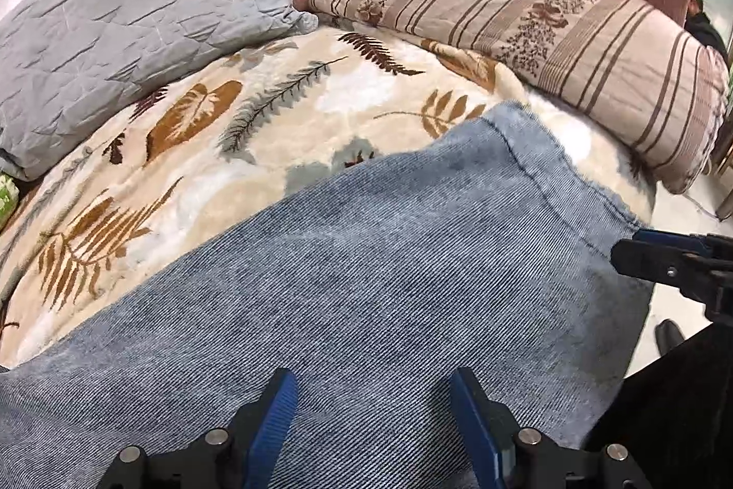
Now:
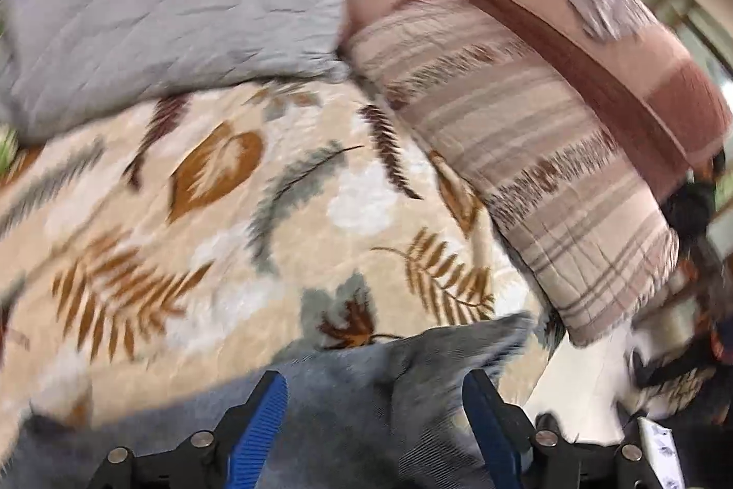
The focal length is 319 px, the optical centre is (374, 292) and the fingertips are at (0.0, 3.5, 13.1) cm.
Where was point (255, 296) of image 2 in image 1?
[217, 180]
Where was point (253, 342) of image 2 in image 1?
[216, 223]
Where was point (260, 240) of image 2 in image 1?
[232, 139]
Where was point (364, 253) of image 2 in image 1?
[365, 123]
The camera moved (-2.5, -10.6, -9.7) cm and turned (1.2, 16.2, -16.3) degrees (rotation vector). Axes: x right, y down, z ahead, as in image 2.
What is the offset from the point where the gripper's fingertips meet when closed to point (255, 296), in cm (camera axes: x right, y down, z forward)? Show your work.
Same point in image 1: (217, 180)
Lens distortion: too large to triangulate
Estimated depth ≈ 25.0 cm
Right of the camera ≈ -9.8 cm
Down from the camera ≈ 0.3 cm
Offset = (right, down, depth) - fingertips = (-9.8, 0.3, 25.0) - (0.0, 3.5, 13.1) = (-9.8, -3.2, 11.9) cm
Would the fingertips close on that exact spot? no
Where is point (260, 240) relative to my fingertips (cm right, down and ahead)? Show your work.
Same point in image 1: (232, 139)
Lens distortion: too large to triangulate
Estimated depth ≈ 28.4 cm
Right of the camera ≈ -10.7 cm
Down from the camera ≈ -4.8 cm
Offset = (right, down, depth) - fingertips = (-10.7, -4.8, 28.4) - (0.0, 3.5, 13.1) = (-10.7, -8.3, 15.3) cm
Would the fingertips close on that exact spot? no
